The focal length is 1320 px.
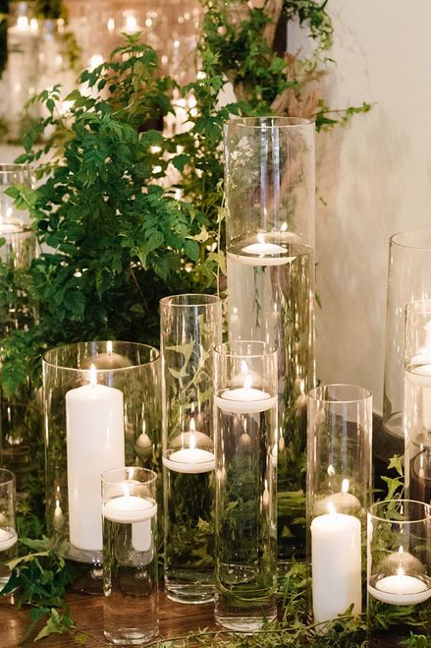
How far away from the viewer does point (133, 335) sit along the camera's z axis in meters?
2.51

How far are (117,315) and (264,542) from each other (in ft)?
2.18

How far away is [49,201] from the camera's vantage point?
2.43 metres

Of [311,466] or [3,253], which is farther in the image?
[3,253]

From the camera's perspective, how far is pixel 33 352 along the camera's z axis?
2414 mm

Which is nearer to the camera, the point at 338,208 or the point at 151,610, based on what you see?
the point at 151,610

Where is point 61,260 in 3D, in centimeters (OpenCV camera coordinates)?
(-28, -12, 241)

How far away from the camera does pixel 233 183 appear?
7.60 feet

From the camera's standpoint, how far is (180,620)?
2070 mm

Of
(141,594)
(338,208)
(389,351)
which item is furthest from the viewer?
(338,208)

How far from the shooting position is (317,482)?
1996 millimetres

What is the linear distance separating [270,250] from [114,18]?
96.6 inches

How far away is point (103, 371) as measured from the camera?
219cm

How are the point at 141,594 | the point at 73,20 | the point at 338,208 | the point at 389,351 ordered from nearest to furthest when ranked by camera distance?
1. the point at 141,594
2. the point at 389,351
3. the point at 338,208
4. the point at 73,20

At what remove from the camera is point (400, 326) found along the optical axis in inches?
92.2

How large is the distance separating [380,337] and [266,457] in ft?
2.62

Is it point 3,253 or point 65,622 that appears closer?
point 65,622

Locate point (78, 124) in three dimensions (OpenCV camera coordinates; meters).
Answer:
(-0.24, -0.35, 2.36)

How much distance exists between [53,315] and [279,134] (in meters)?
0.53

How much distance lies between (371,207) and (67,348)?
747 millimetres

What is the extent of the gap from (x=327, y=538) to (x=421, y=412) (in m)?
0.25

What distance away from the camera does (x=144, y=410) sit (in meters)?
2.22

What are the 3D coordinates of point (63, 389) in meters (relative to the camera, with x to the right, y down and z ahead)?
(-0.26, 0.11, 2.21)
